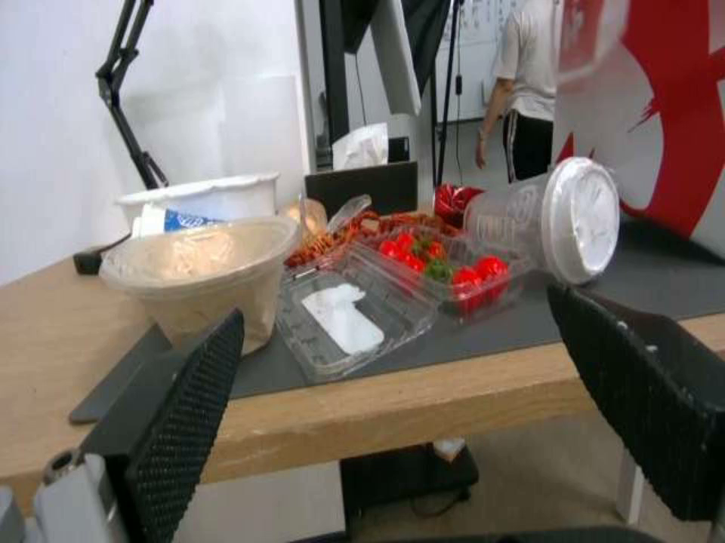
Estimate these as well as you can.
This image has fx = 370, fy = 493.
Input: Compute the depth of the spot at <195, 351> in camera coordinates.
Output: 0.091 m.
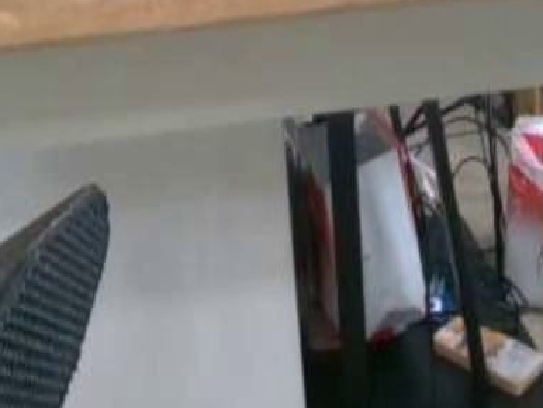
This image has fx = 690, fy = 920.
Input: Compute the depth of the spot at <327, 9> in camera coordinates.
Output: 0.172 m.
